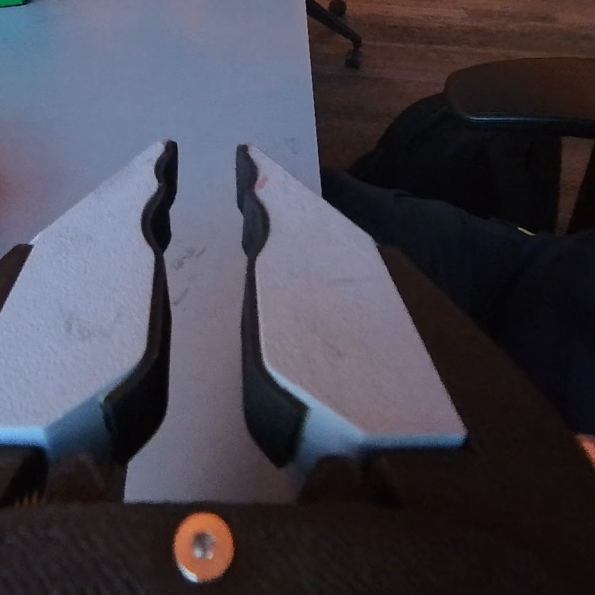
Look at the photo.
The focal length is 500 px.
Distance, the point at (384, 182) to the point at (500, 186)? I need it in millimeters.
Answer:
175
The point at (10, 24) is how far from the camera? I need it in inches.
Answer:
12.8
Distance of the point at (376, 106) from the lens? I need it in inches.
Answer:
58.5
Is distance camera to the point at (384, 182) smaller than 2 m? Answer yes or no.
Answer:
Yes
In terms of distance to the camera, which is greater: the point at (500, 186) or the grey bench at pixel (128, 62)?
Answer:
point at (500, 186)
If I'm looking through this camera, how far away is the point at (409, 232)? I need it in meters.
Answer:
0.372
